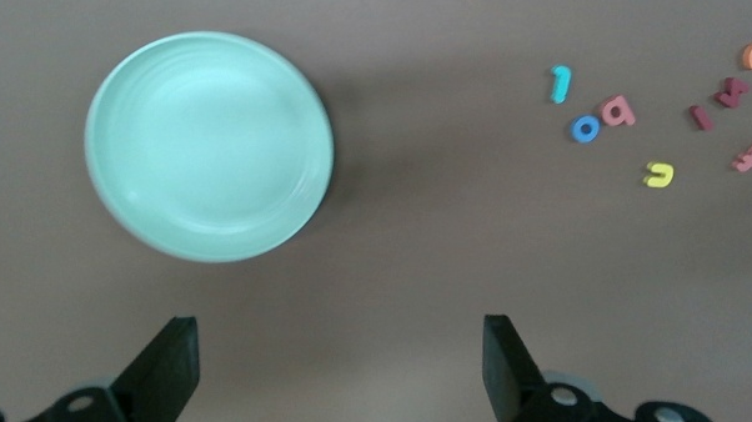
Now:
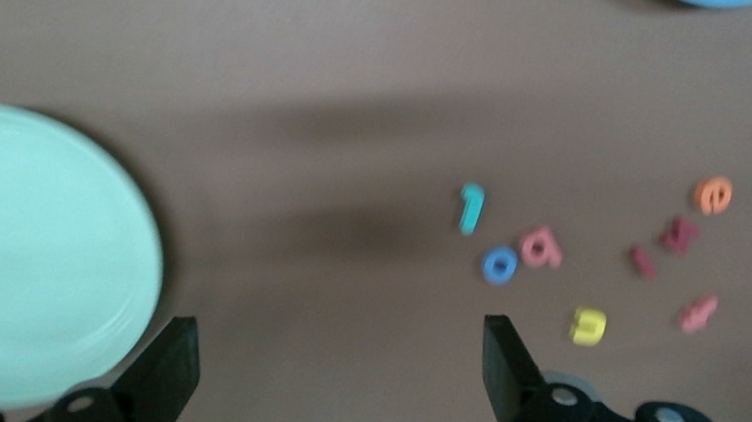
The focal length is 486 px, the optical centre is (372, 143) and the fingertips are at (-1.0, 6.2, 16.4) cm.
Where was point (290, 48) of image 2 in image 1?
out of view
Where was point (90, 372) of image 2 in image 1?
[278, 239]
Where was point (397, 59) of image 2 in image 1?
out of view
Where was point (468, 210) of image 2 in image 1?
[558, 86]
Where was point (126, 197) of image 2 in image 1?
[304, 94]
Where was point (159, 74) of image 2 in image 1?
out of view
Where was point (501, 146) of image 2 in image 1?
[582, 30]
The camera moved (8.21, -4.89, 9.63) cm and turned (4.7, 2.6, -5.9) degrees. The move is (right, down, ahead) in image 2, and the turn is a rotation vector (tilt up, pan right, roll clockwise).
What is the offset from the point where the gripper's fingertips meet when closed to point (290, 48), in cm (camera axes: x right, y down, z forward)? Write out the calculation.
In image 1: out of view, so can't triangulate
Depth ≈ 31.7 cm
Right of the camera = (x − centre x) × depth / focal length = (290 − 372) × 31.7 / 486 = -5.3 cm
Down from the camera = (y − centre y) × depth / focal length = (48 − 143) × 31.7 / 486 = -6.2 cm
Offset = (right, down, depth) − fingertips = (-5.3, -6.2, 31.7) − (-1.0, 6.2, 16.4) = (-4.3, -12.4, 15.3) cm
Between the fingers? no
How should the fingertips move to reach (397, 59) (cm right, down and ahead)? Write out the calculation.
In image 1: out of view, so can't triangulate
Depth ≈ 32.6 cm
Right of the camera = (x − centre x) × depth / focal length = (397 − 372) × 32.6 / 486 = 1.7 cm
Down from the camera = (y − centre y) × depth / focal length = (59 − 143) × 32.6 / 486 = -5.6 cm
Offset = (right, down, depth) − fingertips = (1.7, -5.6, 32.6) − (-1.0, 6.2, 16.4) = (2.7, -11.8, 16.2) cm
Between the fingers? no
